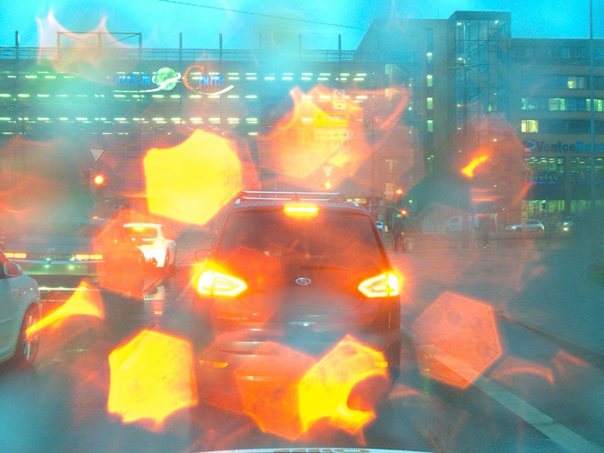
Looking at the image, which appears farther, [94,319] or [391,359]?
[94,319]

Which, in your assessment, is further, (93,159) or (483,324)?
(93,159)

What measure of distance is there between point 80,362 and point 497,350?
20.6 feet

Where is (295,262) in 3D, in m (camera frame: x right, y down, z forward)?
(-0.05, 0.27, 4.70)

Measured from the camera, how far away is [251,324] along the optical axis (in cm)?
465

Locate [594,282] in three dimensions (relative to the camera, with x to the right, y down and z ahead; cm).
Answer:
(633, 115, 1333)

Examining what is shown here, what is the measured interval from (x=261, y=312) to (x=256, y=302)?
0.08 metres

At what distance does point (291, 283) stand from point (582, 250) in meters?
21.7

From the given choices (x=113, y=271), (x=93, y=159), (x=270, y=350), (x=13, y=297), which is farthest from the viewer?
(x=93, y=159)

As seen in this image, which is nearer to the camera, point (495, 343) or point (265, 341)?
point (265, 341)

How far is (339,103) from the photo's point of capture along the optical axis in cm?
2721

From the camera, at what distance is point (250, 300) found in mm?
4652

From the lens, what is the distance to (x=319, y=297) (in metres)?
4.73

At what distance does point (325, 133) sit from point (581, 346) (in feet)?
66.4

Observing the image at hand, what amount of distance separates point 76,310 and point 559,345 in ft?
23.5

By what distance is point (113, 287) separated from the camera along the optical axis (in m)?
9.75

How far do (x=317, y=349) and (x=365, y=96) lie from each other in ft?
76.4

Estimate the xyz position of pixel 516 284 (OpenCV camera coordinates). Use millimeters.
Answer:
(4745, 1215, 13608)

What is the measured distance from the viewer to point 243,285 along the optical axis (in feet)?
15.5

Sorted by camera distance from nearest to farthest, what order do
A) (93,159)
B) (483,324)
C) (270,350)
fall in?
(270,350) < (483,324) < (93,159)

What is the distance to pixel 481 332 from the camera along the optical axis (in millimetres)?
8808

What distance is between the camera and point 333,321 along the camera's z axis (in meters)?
4.69

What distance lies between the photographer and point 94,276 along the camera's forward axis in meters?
9.75
